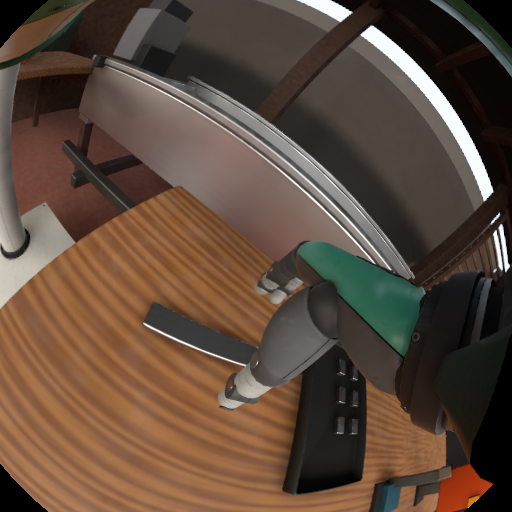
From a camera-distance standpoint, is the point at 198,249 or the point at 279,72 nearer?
the point at 198,249

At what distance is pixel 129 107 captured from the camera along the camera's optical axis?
1.753 ft

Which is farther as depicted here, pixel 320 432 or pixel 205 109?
pixel 205 109

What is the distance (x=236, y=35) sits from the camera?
224.8 centimetres

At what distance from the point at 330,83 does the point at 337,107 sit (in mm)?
518

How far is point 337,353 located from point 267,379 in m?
0.326

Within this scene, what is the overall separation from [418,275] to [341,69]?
3.952 meters

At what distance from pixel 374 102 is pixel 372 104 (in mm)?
66

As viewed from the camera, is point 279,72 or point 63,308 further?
point 279,72

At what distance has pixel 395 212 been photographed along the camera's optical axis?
3488 mm

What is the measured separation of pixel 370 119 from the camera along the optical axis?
268.8 cm

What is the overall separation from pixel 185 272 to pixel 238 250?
126 millimetres

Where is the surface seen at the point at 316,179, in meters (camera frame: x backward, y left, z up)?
(-1.381, -0.458, 0.579)

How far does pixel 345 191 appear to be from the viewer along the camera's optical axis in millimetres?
1343

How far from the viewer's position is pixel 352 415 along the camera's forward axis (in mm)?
268

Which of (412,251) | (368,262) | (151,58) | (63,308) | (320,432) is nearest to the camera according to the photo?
(368,262)

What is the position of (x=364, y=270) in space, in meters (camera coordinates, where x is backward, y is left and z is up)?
(-0.084, -0.051, -0.007)

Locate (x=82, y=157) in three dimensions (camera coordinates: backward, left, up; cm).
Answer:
(-71.4, 97.7, 55.4)

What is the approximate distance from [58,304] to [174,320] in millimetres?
142

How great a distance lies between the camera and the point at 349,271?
89mm

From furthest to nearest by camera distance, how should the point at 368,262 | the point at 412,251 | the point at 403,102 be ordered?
the point at 412,251, the point at 403,102, the point at 368,262

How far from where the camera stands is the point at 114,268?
20.4 cm

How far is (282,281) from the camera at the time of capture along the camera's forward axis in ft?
0.649
